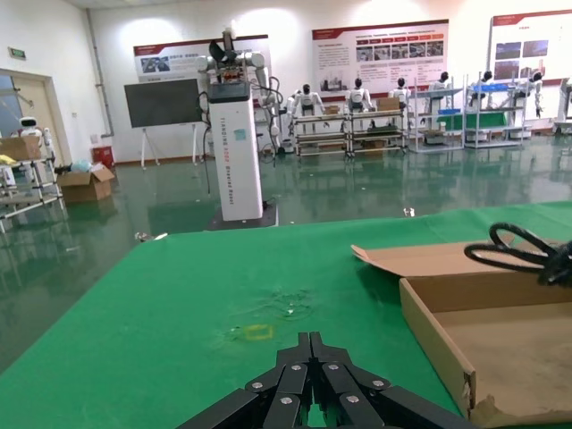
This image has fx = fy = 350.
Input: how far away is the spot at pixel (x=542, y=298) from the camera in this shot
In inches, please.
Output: I'd estimate 19.4 inches.
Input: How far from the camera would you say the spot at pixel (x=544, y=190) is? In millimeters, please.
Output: Close to 3558 millimeters.
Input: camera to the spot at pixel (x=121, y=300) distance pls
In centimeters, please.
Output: 61.2 centimeters, roughly.
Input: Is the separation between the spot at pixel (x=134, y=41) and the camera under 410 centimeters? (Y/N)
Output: N
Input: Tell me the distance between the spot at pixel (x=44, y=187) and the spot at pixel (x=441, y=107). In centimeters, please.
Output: Close to 627.4 centimeters.
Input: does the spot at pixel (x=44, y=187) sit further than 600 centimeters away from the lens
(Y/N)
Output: N
